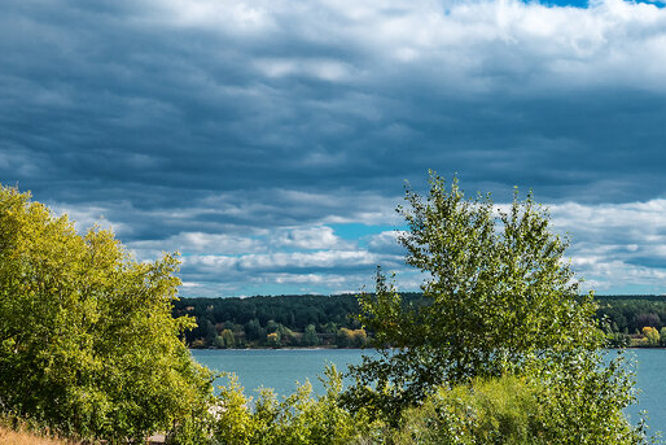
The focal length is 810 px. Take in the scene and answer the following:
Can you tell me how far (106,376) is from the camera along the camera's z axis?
34.2m

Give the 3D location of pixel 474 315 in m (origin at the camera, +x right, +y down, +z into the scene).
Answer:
(4.55, 2.99, 25.03)

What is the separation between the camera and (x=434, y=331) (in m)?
25.7

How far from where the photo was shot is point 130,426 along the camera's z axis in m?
34.2

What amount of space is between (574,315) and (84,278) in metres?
21.2

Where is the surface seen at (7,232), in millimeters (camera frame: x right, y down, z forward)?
(-14696, 605, 40669)

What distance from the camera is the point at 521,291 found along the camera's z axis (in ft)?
82.4

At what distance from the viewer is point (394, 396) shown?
85.9 feet

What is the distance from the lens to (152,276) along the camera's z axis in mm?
38122

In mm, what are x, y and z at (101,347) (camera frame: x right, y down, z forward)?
(-9323, 5278, 35621)

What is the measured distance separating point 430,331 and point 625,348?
841 cm

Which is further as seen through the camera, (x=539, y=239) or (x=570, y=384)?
(x=539, y=239)

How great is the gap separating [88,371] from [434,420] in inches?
823

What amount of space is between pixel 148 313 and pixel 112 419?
17.0 feet

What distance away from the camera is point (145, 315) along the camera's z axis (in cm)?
3676

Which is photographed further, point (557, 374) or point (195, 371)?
point (195, 371)

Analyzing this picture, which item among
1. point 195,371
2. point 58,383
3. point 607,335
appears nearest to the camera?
point 607,335

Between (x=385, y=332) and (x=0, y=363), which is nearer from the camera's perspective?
(x=385, y=332)

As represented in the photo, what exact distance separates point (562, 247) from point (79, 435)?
63.5 feet

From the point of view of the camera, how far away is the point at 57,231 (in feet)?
137

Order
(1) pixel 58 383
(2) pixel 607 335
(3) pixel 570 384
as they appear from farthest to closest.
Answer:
1. (1) pixel 58 383
2. (2) pixel 607 335
3. (3) pixel 570 384

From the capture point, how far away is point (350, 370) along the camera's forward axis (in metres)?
27.3

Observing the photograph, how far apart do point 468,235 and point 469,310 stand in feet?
8.44
